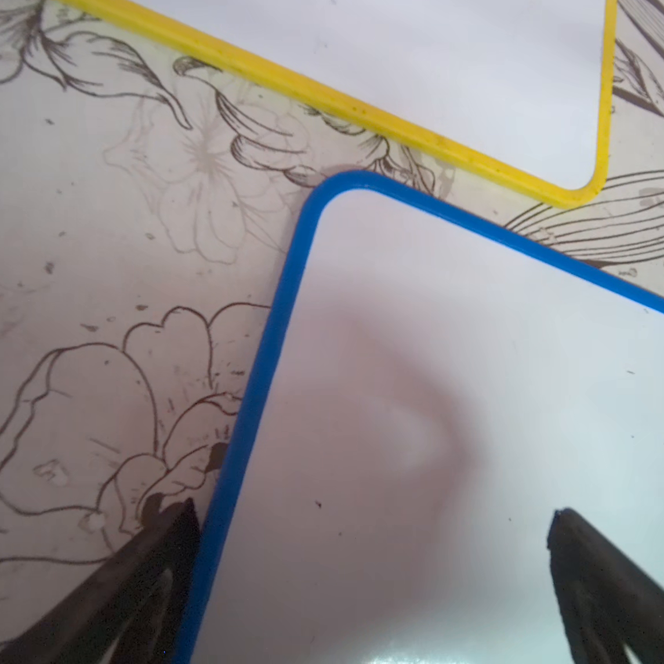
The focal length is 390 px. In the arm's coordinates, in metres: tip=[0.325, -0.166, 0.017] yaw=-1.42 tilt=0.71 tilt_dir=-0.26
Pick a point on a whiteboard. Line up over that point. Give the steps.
Whiteboard: at (476, 387)
Going straight down, the gripper lands at: (362, 515)
Offset right in the image ≈ 0.037 m
Offset up in the image ≈ 0.032 m
Image right, in the arm's axes = (cos(yaw), sin(yaw)) = (cos(-1.42), sin(-1.42)) = (0.150, -0.989)
Image up, in the arm's axes = (-sin(yaw), cos(yaw)) = (0.989, 0.150)
Move = offset right × image right + offset up × image up = 0.037 × (0.150, -0.989) + 0.032 × (0.989, 0.150) = (0.037, -0.032) m
New position = tip + move = (0.325, -0.166) + (0.037, -0.032) = (0.362, -0.198) m
Distance to move = √(0.037² + (-0.032)²) = 0.049 m
Already lined up (within 0.02 m)? 0.049 ≥ 0.02, so no
